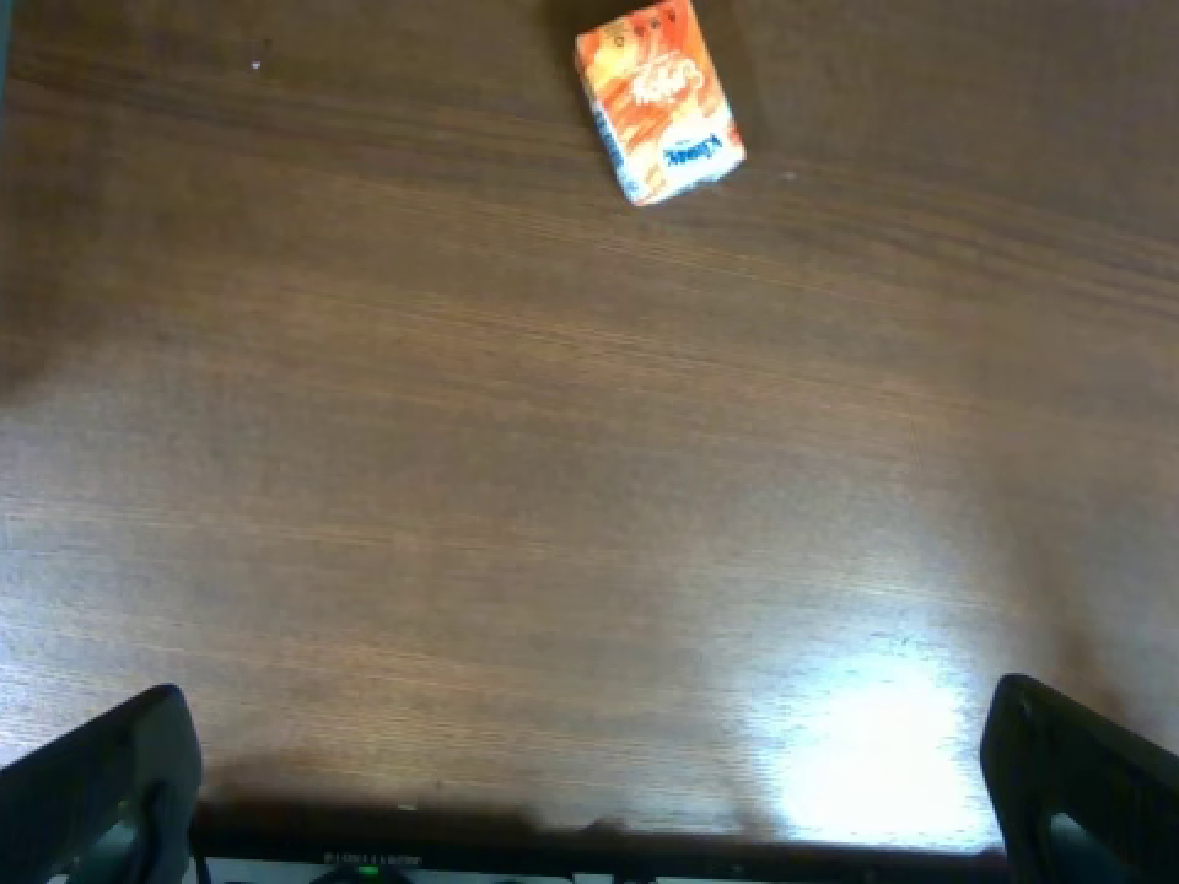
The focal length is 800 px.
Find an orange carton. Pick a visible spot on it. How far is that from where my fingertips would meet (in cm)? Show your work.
Where the fingertips would meet: pixel (588, 725), depth: about 9.5 cm
Orange carton: pixel (647, 69), depth: about 34.0 cm
Ahead = object depth - fingertip depth = 34.0 - 9.5 = 24.5 cm
Right of the fingertips: about 2.3 cm
Down from the fingertips: about -19.3 cm
Distance = sqrt(ahead^2 + right^2 + down^2) = sqrt(24.5^2 + 2.3^2 + (-19.3)^2) = 31.3 cm
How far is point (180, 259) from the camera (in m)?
0.347
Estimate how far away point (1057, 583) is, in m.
0.436
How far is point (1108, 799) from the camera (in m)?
0.072
